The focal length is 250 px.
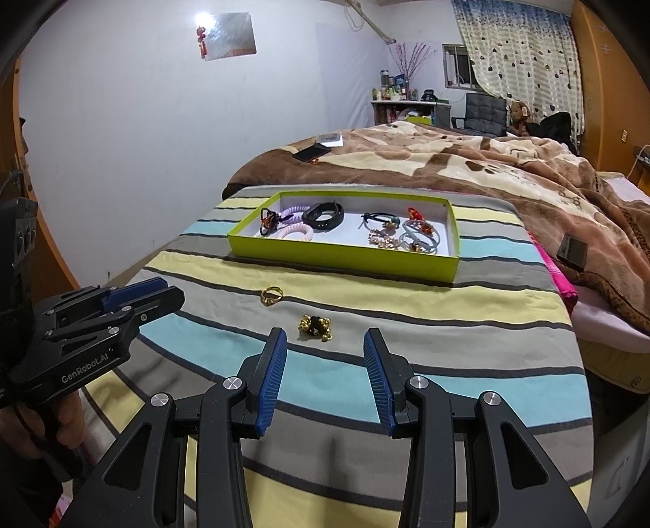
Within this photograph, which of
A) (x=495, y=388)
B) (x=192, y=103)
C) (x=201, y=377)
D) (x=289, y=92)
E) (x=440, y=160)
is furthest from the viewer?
(x=289, y=92)

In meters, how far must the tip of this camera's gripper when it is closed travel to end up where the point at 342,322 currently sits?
0.087

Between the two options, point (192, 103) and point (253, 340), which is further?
point (192, 103)

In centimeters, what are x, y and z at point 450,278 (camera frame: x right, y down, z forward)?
(12.7, 0.5, 22.8)

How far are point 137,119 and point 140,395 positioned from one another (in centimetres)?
152.3

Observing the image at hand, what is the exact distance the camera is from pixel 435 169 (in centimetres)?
72.3

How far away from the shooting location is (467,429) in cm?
6.0

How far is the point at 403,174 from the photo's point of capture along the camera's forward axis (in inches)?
27.12

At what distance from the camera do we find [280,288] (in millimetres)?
259

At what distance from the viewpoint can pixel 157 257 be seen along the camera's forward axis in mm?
356

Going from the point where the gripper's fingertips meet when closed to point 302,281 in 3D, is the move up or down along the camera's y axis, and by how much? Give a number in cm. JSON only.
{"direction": "up", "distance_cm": 2.8}

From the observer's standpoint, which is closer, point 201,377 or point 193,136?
point 201,377

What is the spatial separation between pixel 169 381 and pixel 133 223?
1.465m

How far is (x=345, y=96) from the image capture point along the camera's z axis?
74.85 inches

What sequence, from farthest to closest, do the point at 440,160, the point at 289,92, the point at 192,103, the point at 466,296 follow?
1. the point at 289,92
2. the point at 192,103
3. the point at 440,160
4. the point at 466,296

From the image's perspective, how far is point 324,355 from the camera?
0.627 feet

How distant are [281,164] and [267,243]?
2.165ft

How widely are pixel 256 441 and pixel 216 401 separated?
0.336 feet

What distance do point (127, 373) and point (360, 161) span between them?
878 millimetres

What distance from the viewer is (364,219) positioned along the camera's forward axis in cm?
35.0

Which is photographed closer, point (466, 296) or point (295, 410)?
point (295, 410)

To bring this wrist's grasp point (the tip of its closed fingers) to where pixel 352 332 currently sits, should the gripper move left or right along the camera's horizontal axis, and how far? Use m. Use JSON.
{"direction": "right", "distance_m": 0.023}

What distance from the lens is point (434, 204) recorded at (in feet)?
1.077

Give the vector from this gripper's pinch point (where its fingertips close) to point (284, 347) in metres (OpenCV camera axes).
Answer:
(-0.019, -0.002, -0.017)

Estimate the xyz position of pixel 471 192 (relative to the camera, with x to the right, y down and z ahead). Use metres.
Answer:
(0.397, -0.216, 0.563)

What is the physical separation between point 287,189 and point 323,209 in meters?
0.159

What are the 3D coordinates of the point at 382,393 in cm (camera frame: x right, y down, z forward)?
(2.1, 4.2, 7.9)
